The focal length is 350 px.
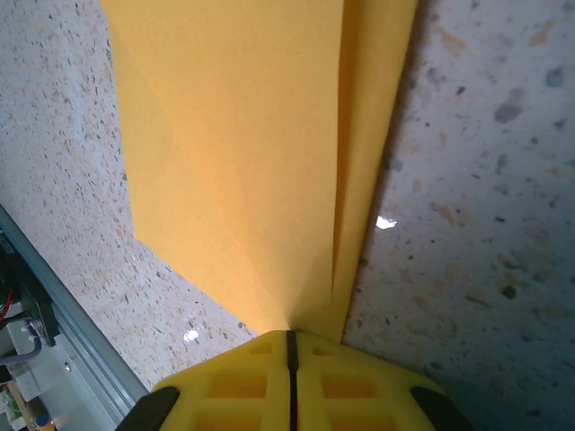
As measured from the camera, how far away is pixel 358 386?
2.71 inches

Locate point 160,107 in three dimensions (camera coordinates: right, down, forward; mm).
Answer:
(-36, -32, 99)

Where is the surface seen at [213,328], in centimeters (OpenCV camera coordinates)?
(-2.6, 3.8, 12.3)

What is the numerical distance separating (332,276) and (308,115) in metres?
0.033

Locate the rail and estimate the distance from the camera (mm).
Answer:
(84, 334), 274 mm

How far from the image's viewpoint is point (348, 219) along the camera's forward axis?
68 millimetres

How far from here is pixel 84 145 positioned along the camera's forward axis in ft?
0.483

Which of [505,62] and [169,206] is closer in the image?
[505,62]

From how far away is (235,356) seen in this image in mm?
74

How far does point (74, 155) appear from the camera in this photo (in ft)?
0.520

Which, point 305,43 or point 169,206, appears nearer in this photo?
point 305,43

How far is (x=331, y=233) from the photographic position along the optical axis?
7.1 cm

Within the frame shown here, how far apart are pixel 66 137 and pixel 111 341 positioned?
0.424 ft

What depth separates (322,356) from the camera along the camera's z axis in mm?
74

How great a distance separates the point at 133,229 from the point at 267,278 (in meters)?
0.076

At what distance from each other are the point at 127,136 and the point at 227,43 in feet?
0.207

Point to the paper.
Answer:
(234,135)

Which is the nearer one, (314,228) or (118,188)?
(314,228)

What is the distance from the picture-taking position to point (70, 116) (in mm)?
147
